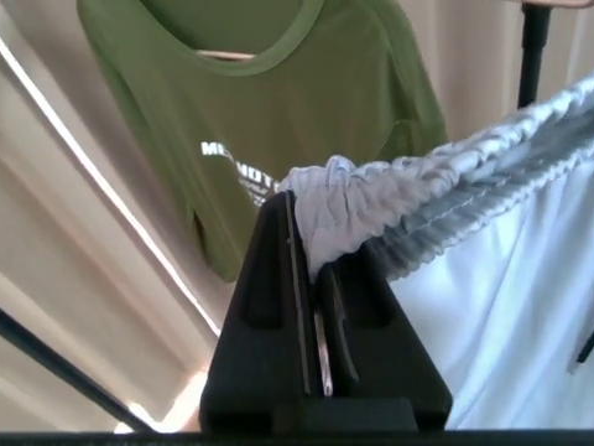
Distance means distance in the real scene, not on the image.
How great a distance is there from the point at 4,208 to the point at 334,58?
63.2 cm

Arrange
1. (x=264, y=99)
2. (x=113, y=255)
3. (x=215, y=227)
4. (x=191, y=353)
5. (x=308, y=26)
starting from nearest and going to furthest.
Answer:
(x=308, y=26) → (x=264, y=99) → (x=215, y=227) → (x=113, y=255) → (x=191, y=353)

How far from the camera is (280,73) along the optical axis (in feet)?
1.00

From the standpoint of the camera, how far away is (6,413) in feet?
2.98

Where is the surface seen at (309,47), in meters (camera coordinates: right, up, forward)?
(0.007, 0.118, 0.273)

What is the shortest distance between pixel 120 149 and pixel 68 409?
0.74m

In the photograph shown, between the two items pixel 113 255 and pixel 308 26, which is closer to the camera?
pixel 308 26

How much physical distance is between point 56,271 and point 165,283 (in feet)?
0.67

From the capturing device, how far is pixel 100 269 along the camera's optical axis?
79.9 centimetres

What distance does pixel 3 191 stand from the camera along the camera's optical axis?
2.030 ft

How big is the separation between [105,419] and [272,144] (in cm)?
102.4

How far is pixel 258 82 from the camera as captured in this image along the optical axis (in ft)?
1.07

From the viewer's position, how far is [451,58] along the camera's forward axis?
0.77 metres

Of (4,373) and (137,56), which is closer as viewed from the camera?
(137,56)

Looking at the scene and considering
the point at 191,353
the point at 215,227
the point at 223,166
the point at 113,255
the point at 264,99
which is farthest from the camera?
the point at 191,353

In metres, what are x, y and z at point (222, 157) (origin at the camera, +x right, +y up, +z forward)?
(-0.085, 0.072, 0.443)

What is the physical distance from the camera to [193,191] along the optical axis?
534 mm

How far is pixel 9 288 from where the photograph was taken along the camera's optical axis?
703mm

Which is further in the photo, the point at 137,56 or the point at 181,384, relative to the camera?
the point at 181,384

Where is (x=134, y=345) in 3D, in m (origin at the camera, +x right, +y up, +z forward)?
(-0.392, -0.291, 0.933)

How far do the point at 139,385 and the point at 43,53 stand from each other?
31.85 inches

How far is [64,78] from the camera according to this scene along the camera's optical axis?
52.0 cm

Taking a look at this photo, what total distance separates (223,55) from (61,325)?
2.314ft
